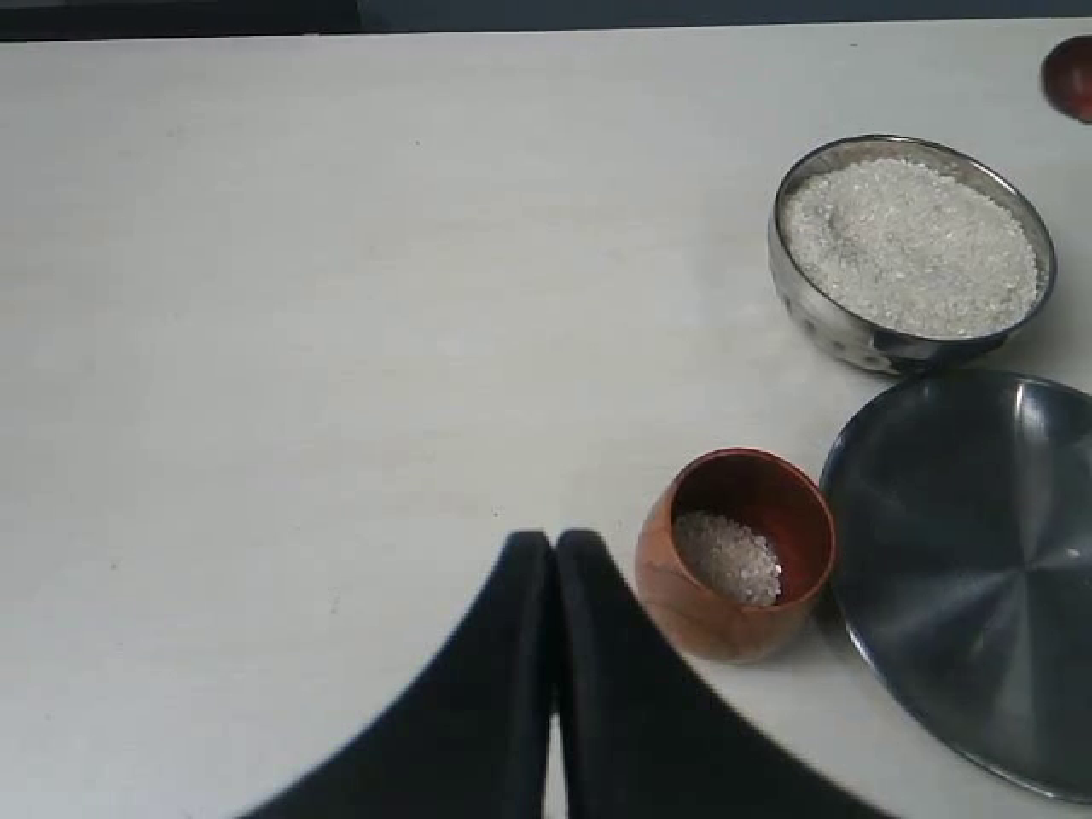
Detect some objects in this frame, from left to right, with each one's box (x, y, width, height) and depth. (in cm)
- terracotta cup: [636, 449, 200, 213]; 35.5 cm
- stainless steel bowl: [768, 135, 288, 239]; 40.7 cm

